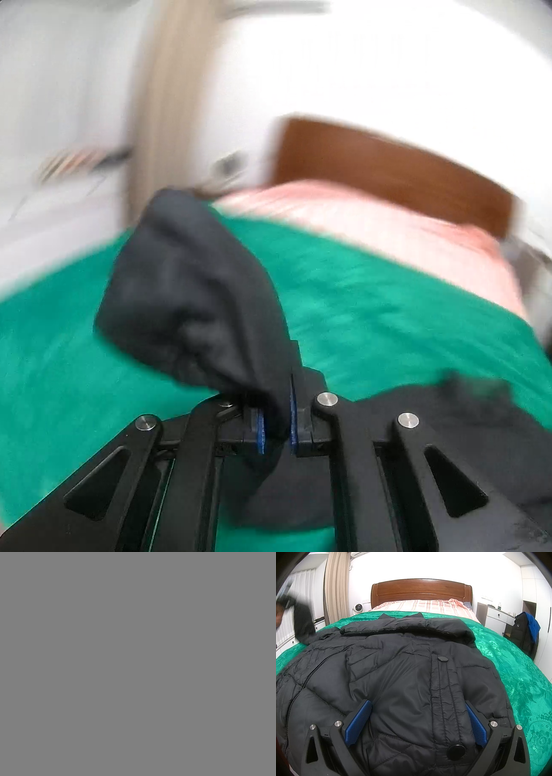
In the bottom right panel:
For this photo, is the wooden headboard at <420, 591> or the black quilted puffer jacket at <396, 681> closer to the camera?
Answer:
The black quilted puffer jacket.
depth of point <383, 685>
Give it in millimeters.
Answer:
Roughly 107 millimeters.
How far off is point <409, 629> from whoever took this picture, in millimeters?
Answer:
Roughly 213 millimeters.
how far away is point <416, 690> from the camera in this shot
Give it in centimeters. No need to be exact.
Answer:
Roughly 9 centimeters.
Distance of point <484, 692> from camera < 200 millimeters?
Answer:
Yes.
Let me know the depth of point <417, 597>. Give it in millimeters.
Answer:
Roughly 1402 millimeters.
